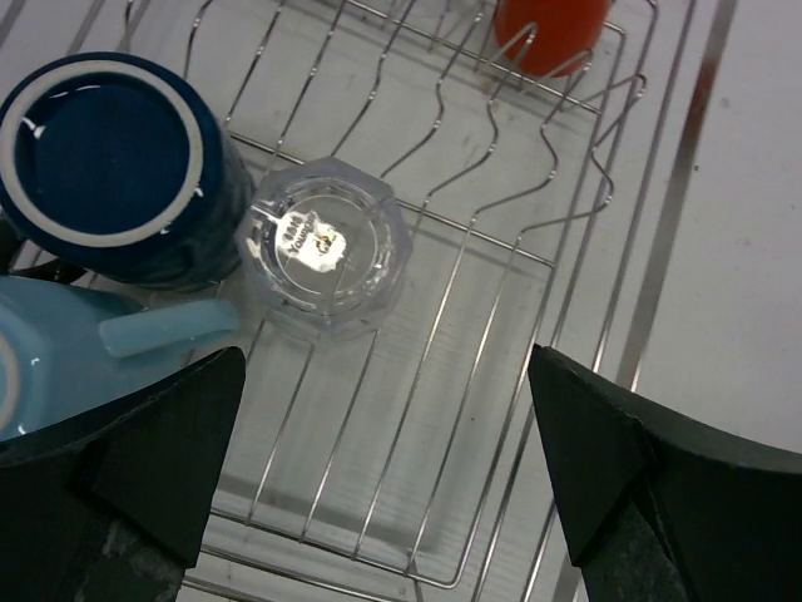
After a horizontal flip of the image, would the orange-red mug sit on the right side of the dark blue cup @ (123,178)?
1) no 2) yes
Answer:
1) no
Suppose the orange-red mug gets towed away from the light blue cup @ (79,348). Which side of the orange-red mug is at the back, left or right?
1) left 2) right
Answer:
1) left
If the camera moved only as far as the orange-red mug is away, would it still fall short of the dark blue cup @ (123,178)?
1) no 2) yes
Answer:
1) no
